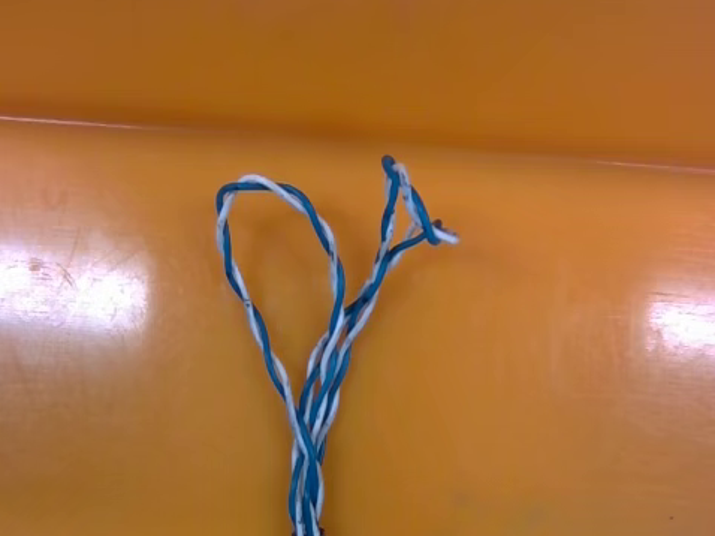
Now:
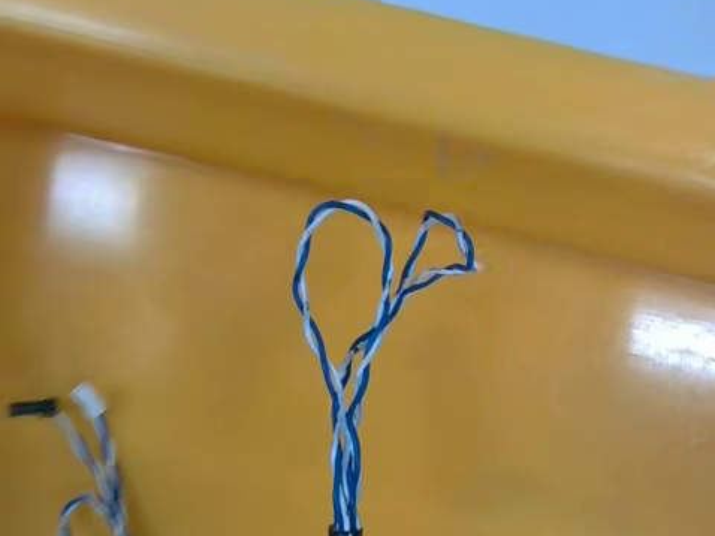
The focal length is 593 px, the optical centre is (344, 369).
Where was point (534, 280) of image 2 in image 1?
[494, 209]
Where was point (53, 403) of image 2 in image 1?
out of view
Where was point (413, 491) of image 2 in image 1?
out of view
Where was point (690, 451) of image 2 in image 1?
out of view
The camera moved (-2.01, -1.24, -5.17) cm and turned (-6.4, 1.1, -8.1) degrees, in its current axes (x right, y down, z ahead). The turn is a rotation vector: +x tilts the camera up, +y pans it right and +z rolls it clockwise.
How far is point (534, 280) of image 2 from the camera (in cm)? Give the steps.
Same point in image 1: (494, 209)
Lens distortion: small
Corrected for the turn = (494, 209) rotated by (6.4, -1.1, 8.1) degrees = (513, 160)
Parallax in y = 160 - 280 = -120 px
Pixels from centre = 160 - 369 = -209 px
Depth = (focal length · move down - pixels from centre · move ahead) / parallax = (593 · (-1.24) - (-209) · (-5.17)) / (-120) = (-735.32 - 1080.53) / (-120) = -1815.85 / (-120) = 15.1 cm
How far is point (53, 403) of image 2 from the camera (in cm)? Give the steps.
Same point in image 1: out of view, so can't triangulate
Depth ≈ 15.5 cm
